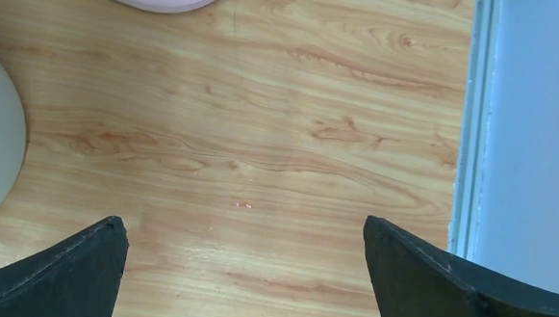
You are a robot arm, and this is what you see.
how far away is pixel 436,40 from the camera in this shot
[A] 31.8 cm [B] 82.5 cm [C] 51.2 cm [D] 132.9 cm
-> C
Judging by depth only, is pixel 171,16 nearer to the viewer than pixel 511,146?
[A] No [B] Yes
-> B
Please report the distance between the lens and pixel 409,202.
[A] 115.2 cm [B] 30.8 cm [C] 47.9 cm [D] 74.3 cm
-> C
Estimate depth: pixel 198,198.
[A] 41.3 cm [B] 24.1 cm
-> A
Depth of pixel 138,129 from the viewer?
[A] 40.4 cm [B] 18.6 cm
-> A
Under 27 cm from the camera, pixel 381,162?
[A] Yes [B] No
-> B
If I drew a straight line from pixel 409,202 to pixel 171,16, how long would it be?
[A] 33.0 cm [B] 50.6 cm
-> A
